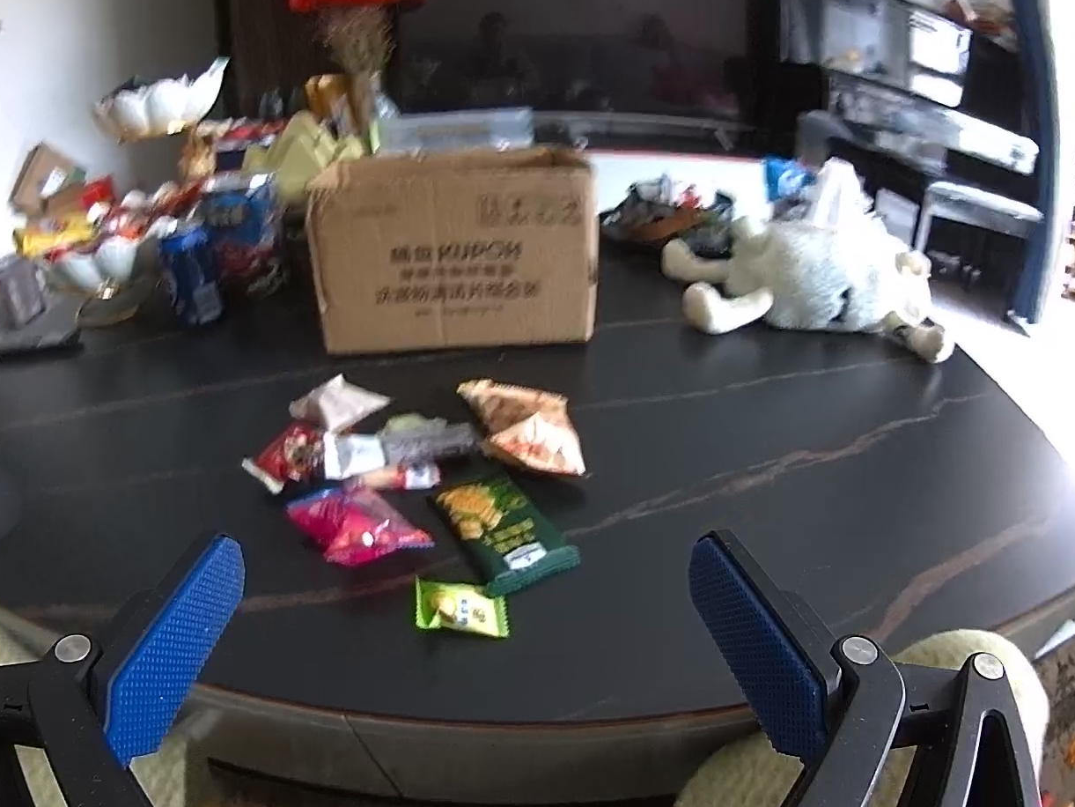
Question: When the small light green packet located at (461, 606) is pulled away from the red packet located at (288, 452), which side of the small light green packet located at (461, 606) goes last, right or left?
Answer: left

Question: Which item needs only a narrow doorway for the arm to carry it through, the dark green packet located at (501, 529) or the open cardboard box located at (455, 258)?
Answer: the dark green packet

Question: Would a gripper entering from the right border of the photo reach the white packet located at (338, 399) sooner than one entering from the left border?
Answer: no

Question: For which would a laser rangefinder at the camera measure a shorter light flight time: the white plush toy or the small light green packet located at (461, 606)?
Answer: the small light green packet

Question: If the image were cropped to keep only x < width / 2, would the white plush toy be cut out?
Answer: yes

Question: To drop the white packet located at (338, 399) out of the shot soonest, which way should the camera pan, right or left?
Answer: right

